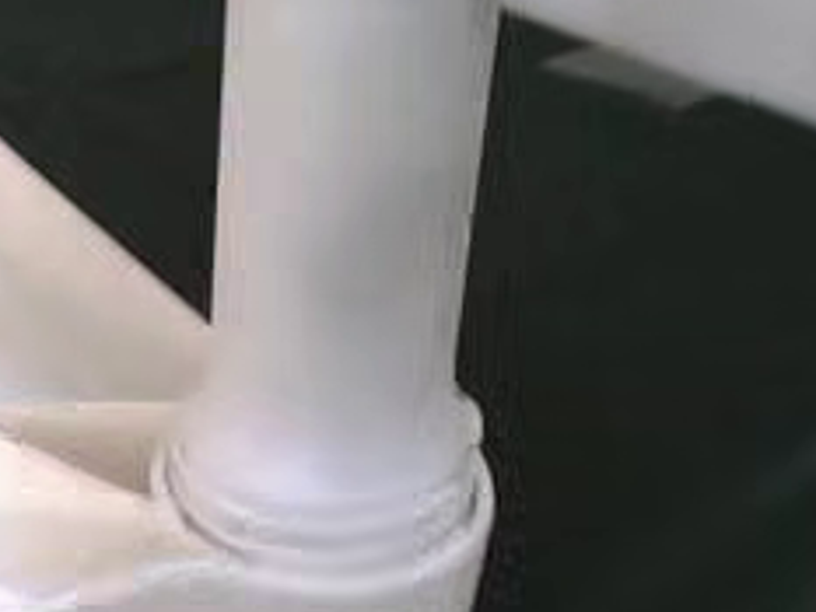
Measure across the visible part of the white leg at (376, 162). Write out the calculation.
Real size ≈ 3.6 cm
Opposite edges: (226, 146), (473, 173)
Size in the image = √((473 − 226)² + (173 − 146)²) = 248 px
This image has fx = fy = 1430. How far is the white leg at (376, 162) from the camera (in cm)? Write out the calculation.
Depth = focal length × real size ÷ size in the image = 1430 × 3.6 ÷ 248 = 20.8 cm
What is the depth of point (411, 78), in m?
0.192
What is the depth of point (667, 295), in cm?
38.0
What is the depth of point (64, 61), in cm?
48.4
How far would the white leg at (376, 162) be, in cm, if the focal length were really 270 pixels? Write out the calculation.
Depth = focal length × real size ÷ size in the image = 270 × 3.6 ÷ 248 = 3.9 cm
